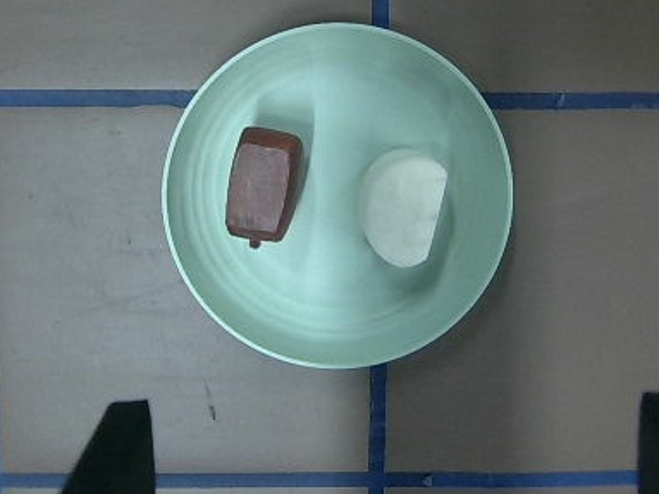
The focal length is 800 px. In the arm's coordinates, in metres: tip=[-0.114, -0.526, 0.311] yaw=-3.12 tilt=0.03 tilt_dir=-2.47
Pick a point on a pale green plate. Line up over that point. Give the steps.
Pale green plate: at (310, 298)
Spot straight below the gripper: (339, 182)
Error right in the image ~ -0.019 m
Error up in the image ~ -0.070 m
Image right, in the arm's axes = (cos(yaw), sin(yaw)) = (cos(-3.12), sin(-3.12)) = (-1.000, -0.022)
Image up, in the arm's axes = (-sin(yaw), cos(yaw)) = (0.022, -1.000)
Move = error right * image right + error up * image up = -0.019 * (-1.000, -0.022) + (-0.070) * (0.022, -1.000) = (0.017, 0.070) m
Target = tip + move = (-0.114, -0.526) + (0.017, 0.070) = (-0.097, -0.456) m
Length of the move = sqrt(0.017**2 + 0.070**2) = 0.072 m
Lined up before moving (within 0.02 m)? 0.072 >= 0.02, so no
